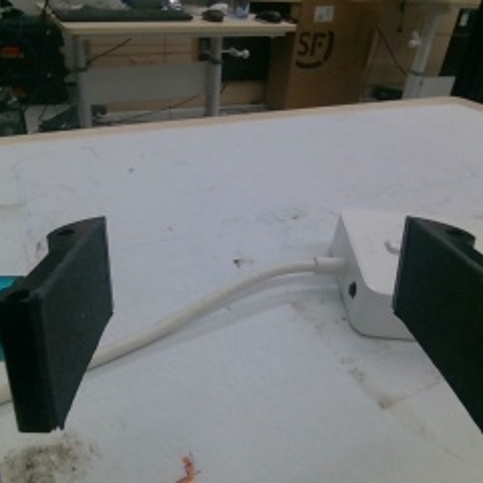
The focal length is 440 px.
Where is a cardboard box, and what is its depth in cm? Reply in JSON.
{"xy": [320, 55], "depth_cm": 250.7}
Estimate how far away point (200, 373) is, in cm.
20.4
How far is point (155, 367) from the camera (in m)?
0.205
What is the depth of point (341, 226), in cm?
27.1
